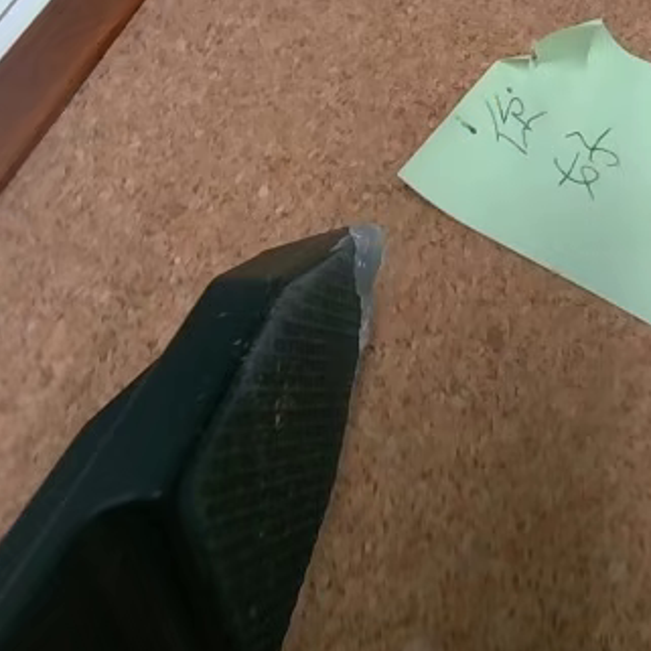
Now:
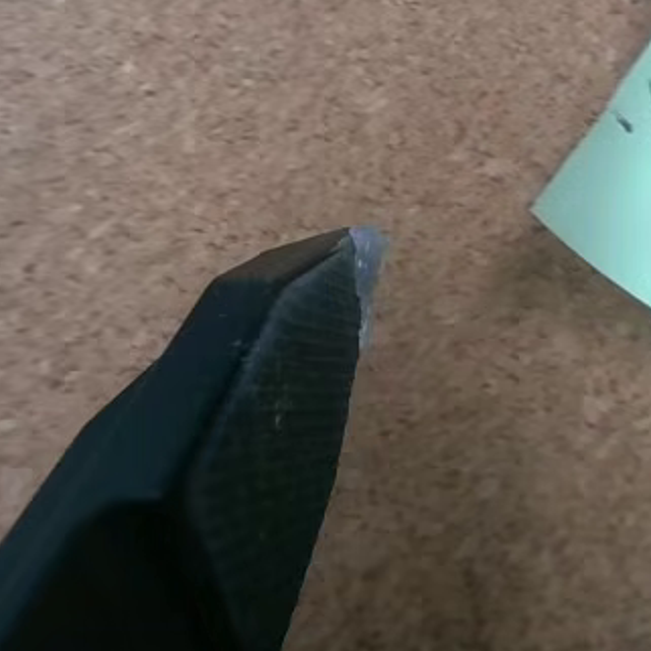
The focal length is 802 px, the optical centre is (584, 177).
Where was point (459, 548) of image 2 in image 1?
[595, 627]
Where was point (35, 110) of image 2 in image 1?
[192, 240]
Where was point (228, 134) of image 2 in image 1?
hidden
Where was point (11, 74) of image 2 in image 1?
[168, 208]
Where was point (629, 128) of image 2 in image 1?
moved
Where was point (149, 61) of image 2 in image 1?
[280, 184]
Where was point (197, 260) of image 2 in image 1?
hidden
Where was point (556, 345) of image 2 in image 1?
out of view
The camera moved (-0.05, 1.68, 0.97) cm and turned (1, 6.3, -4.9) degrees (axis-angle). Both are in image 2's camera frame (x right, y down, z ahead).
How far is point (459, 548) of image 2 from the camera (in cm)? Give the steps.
In image 1: (595, 627)
Lens distortion: too large to triangulate
Depth by eye ≈ 8.9 cm
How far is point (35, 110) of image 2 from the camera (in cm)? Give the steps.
In image 1: (192, 240)
Lens distortion: too large to triangulate
Depth by eye ≈ 11.7 cm
